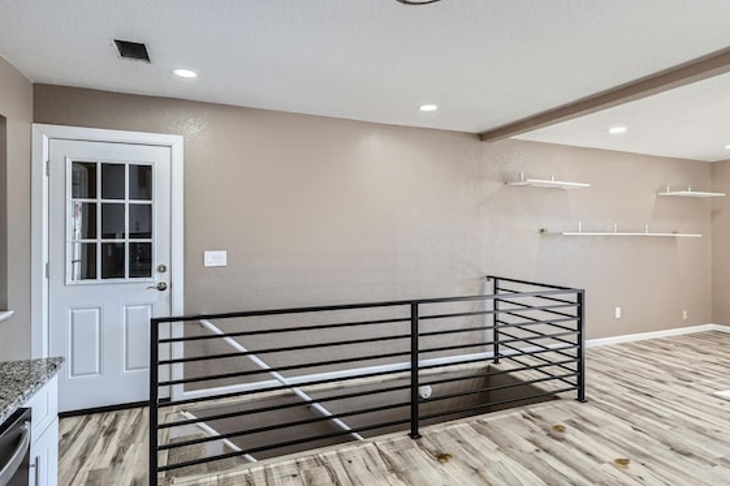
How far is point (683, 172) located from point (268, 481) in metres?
6.40

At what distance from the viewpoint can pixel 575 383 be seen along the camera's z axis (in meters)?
3.59

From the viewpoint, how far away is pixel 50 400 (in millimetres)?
1439

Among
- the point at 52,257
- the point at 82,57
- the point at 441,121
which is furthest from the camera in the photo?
the point at 441,121

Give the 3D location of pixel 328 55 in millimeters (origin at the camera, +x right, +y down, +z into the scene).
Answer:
(-221, -1122, 2391)

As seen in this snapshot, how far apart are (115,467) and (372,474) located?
59.0 inches

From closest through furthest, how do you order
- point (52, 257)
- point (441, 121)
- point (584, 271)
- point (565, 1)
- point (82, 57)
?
point (565, 1)
point (82, 57)
point (52, 257)
point (441, 121)
point (584, 271)

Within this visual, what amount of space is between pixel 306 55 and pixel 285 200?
136cm

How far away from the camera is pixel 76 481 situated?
2.14 metres

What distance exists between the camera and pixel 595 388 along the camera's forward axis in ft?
11.7

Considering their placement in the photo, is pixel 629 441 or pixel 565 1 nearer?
pixel 565 1

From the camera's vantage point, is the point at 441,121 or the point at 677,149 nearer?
the point at 441,121

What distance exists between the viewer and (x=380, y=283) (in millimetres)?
3869

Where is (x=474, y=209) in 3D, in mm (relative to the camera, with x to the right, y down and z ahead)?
(1156, -361, 4328)

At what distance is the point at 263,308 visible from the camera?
11.2 feet

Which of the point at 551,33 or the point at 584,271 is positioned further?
the point at 584,271

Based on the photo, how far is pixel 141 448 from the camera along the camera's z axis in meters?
2.49

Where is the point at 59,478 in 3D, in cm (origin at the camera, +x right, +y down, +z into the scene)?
(-170, 130, 216)

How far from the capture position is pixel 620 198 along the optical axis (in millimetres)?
5198

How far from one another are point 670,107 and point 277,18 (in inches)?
130

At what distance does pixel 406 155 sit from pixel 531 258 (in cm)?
192

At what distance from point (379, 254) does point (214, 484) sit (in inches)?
90.8

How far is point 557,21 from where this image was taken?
6.75ft
